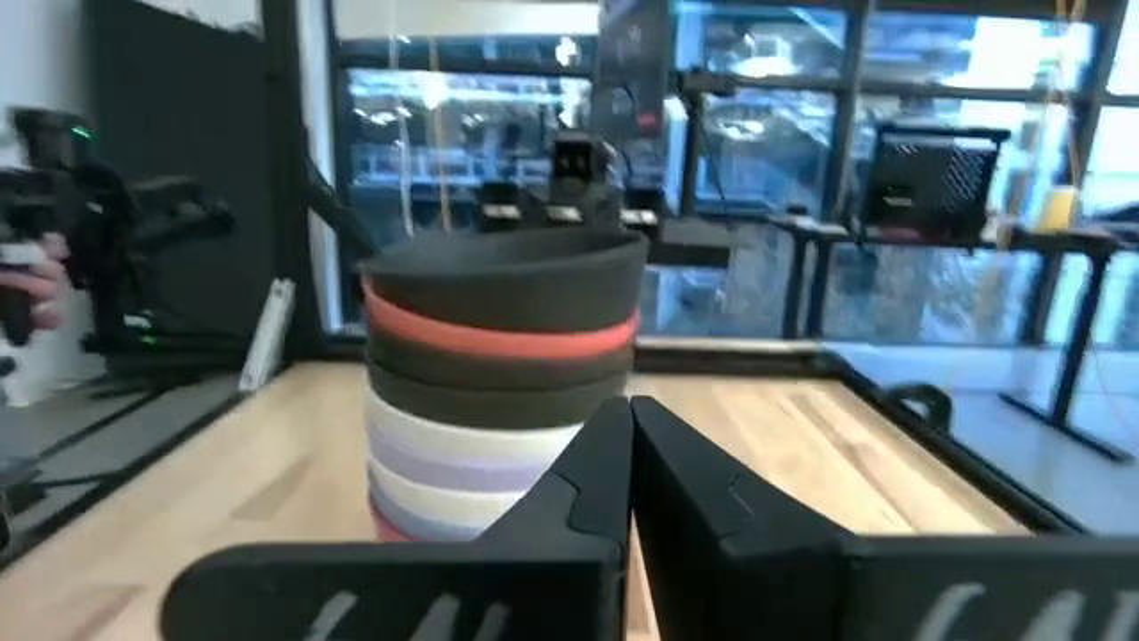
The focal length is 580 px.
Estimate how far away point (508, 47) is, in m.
3.590
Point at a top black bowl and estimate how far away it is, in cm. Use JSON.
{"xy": [540, 278], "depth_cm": 24.9}
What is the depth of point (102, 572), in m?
0.364
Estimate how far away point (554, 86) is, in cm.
361.6
